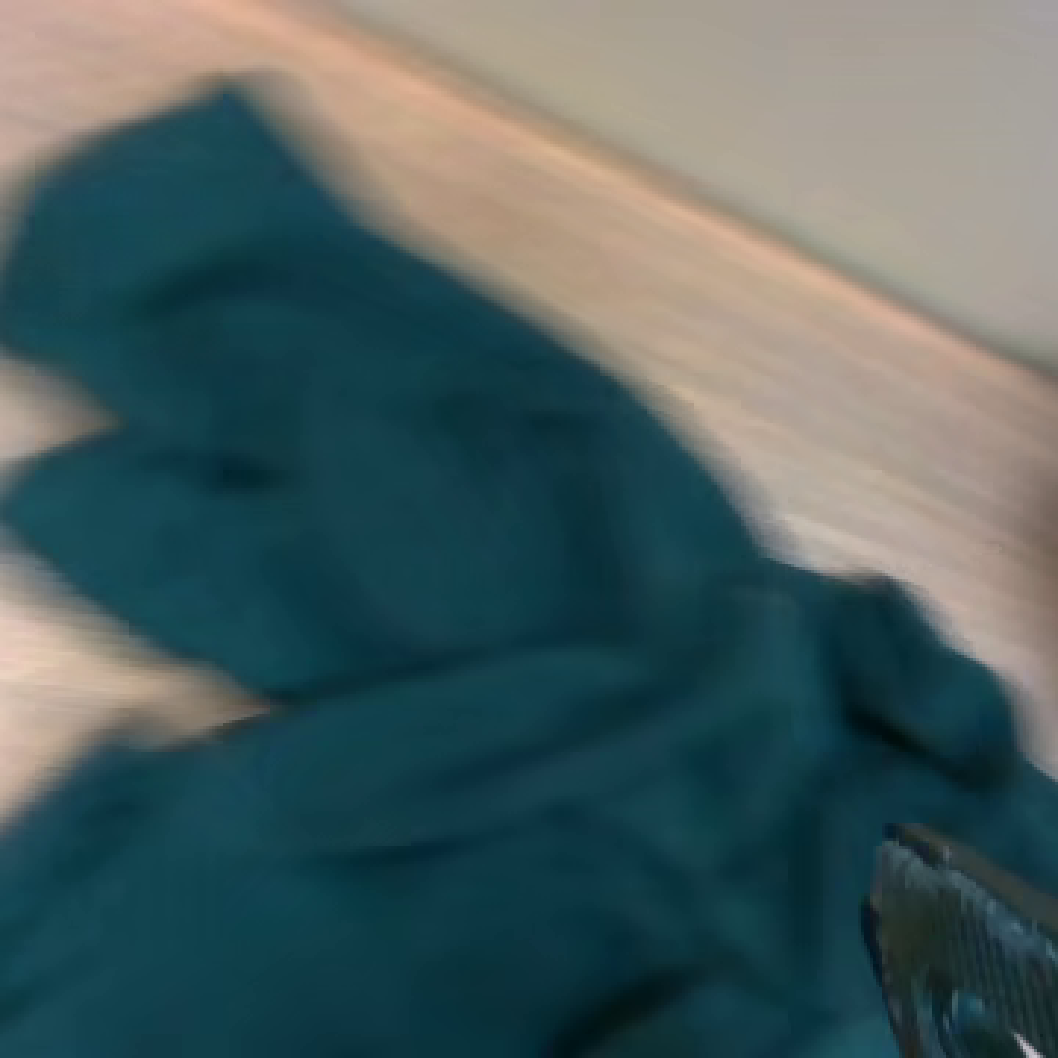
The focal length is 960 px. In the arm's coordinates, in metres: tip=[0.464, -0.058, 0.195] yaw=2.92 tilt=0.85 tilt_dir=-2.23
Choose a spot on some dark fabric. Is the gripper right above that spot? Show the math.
Dark fabric: at (518, 853)
Going straight down, the gripper lands at: (102, 830)
Offset right in the image ≈ 0.130 m
Offset up in the image ≈ -0.008 m
Image right, in the arm's axes = (cos(yaw), sin(yaw)) = (cos(2.92), sin(2.92)) = (-0.976, 0.220)
Image up, in the arm's axes = (-sin(yaw), cos(yaw)) = (-0.220, -0.976)
Move = offset right * image right + offset up * image up = 0.130 * (-0.976, 0.220) + (-0.008) * (-0.220, -0.976) = (-0.125, 0.036) m
Target = tip + move = (0.464, -0.058) + (-0.125, 0.036) = (0.339, -0.022) m
Length of the move = sqrt((-0.125)^2 + 0.036^2) = 0.130 m
Lined up (within 0.02 m)? 0.130 >= 0.02, so no
